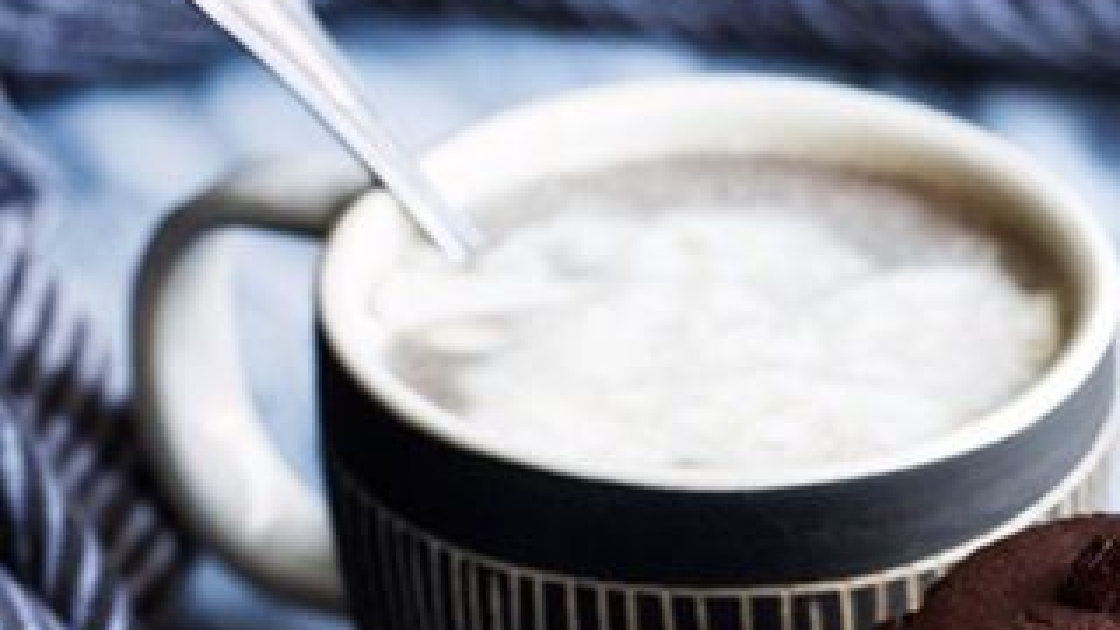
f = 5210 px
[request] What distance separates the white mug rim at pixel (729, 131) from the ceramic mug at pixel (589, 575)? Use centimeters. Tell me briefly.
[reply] Roughly 8.6cm in a straight line.
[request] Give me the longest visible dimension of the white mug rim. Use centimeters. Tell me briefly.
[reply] 9.8cm.
